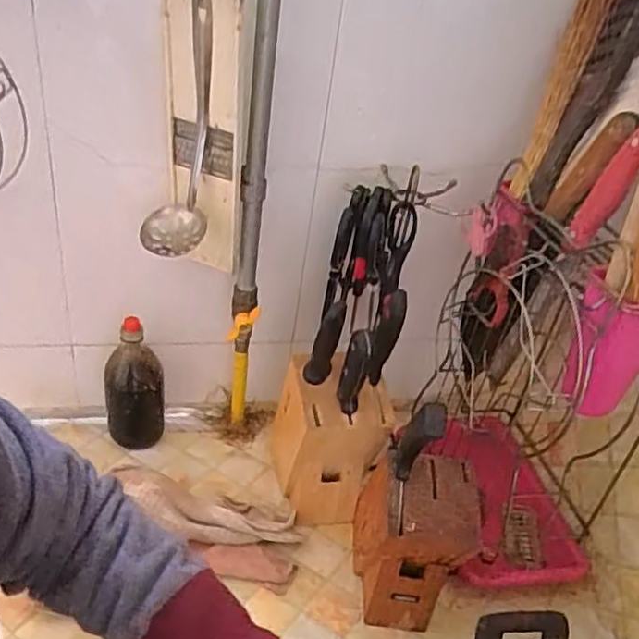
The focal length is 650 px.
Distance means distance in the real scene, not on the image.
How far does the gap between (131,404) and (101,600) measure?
1.644ft

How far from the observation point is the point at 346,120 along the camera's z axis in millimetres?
1335

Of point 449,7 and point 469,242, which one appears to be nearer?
point 469,242

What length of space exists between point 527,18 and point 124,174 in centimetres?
51.8

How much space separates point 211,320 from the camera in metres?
0.84

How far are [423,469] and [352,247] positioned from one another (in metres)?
0.27

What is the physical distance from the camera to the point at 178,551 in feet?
1.23

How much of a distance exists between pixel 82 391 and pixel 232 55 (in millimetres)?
469

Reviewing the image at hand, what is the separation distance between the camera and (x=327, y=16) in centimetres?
76.0

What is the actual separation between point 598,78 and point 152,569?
601 millimetres

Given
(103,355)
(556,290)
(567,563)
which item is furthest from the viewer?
(103,355)

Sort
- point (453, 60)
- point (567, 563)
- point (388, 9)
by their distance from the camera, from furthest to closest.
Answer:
point (453, 60)
point (388, 9)
point (567, 563)

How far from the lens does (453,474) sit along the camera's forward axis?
656 mm

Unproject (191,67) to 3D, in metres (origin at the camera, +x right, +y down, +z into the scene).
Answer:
(-0.127, -0.236, 0.673)

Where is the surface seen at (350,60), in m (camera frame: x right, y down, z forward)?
(0.041, -0.401, 1.152)

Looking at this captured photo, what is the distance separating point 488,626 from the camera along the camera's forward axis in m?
0.55

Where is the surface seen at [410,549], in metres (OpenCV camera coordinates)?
(0.088, 0.226, 0.622)

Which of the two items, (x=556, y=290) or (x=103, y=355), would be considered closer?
(x=556, y=290)

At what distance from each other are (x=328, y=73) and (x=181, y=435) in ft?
1.64

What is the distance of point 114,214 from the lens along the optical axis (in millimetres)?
764

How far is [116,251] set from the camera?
0.79 metres

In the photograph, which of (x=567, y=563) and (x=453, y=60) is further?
(x=453, y=60)

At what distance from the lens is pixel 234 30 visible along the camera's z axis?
2.084 feet
